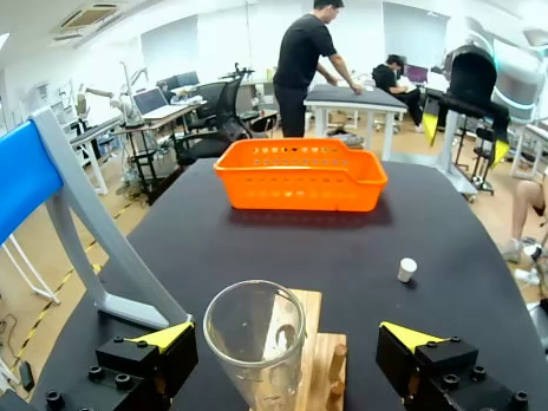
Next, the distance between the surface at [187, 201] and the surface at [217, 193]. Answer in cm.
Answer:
I get 6.8 cm.
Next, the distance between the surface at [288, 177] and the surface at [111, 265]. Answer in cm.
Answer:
I get 33.8 cm.
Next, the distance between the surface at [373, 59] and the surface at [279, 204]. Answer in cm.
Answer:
I get 502.7 cm.
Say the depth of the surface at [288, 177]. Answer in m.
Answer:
The surface at [288, 177] sits about 0.402 m away.
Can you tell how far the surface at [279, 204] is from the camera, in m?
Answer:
It's 0.445 m away.
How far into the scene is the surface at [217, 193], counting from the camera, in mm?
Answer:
523 mm or so.
